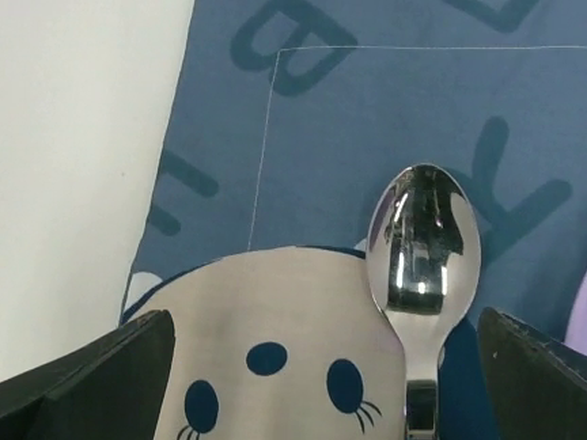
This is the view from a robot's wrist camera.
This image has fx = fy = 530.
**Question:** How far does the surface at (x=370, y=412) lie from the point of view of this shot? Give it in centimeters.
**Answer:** 18 centimeters

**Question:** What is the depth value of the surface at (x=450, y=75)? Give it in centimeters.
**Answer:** 23 centimeters

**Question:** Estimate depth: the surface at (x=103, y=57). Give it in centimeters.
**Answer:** 28 centimeters

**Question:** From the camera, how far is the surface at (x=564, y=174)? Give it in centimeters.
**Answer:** 20 centimeters

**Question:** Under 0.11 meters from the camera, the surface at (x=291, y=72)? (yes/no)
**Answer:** no

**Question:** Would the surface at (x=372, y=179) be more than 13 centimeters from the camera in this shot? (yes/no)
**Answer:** yes

